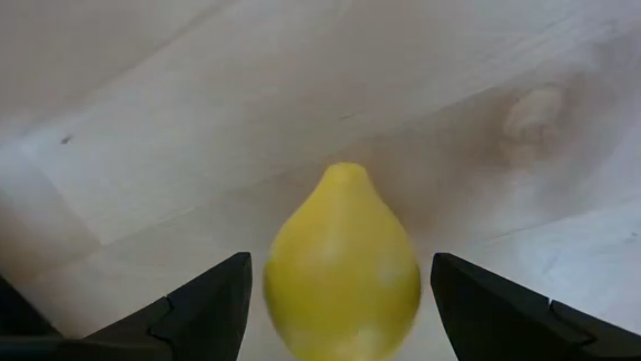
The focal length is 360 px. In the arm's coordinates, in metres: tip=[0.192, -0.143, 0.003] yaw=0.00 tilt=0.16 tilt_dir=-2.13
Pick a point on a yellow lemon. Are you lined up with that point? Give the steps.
Yellow lemon: at (342, 276)
Going straight down, the gripper lands at: (332, 266)
Error right in the image ≈ 0.002 m
Error up in the image ≈ 0.014 m (measured parallel to the ground, though from here the point appears below the landing spot)
Image right, in the arm's axes = (cos(yaw), sin(yaw)) = (cos(0.00), sin(0.00)) = (1.000, 0.000)
Image up, in the arm's axes = (-sin(yaw), cos(yaw)) = (0.000, 1.000)
Move = error right × image right + error up × image up = 0.002 × (1.000, 0.000) + 0.014 × (0.000, 1.000) = (0.002, 0.014) m
Goal = tip + move = (0.192, -0.143) + (0.002, 0.014) = (0.194, -0.129) m
Distance to move = √(0.002² + 0.014²) = 0.014 m
Lined up (within 0.02 m)? 0.014 < 0.02, so yes
